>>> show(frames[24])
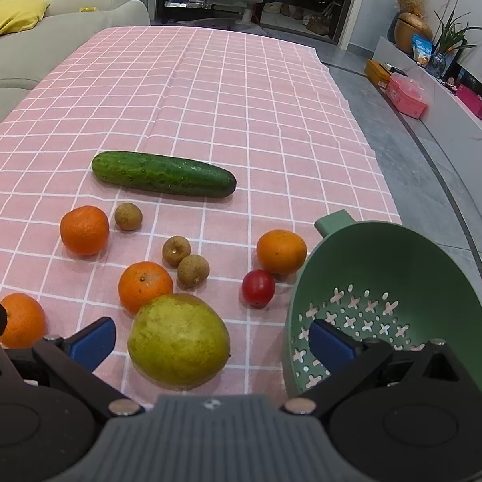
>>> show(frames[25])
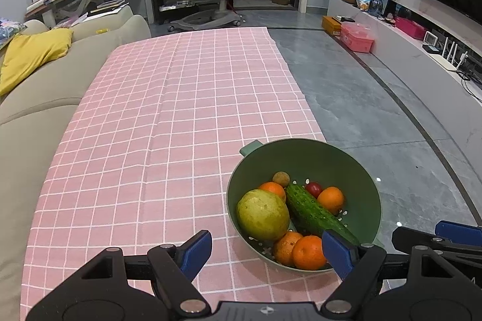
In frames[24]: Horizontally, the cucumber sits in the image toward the left.
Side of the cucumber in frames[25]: right.
